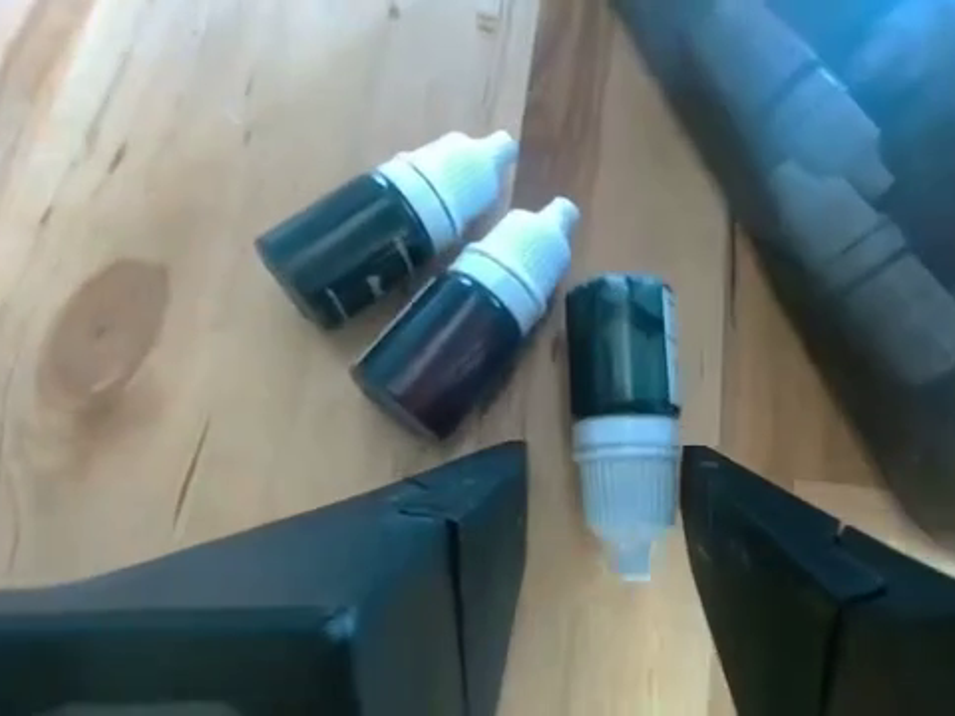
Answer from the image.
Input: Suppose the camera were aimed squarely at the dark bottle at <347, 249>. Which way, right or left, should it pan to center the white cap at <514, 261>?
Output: right
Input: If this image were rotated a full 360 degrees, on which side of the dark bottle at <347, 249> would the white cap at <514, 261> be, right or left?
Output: right
